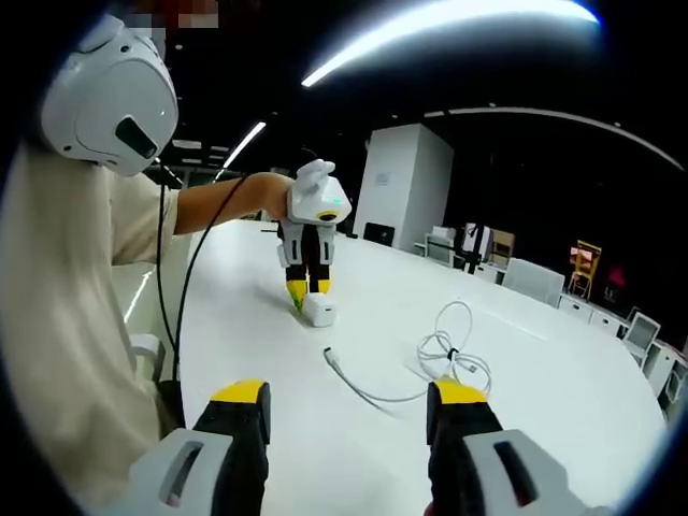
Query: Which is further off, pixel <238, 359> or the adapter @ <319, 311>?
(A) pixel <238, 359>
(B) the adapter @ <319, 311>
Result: (B)
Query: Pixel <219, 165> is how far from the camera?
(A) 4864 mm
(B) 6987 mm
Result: (A)
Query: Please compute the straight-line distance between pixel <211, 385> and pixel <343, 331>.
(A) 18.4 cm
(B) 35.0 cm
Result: (A)
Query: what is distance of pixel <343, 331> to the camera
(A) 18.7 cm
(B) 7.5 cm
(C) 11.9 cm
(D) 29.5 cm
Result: (D)
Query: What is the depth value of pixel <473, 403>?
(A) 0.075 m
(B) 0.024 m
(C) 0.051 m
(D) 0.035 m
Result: (A)
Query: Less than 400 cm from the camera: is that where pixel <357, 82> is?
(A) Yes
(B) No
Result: (A)
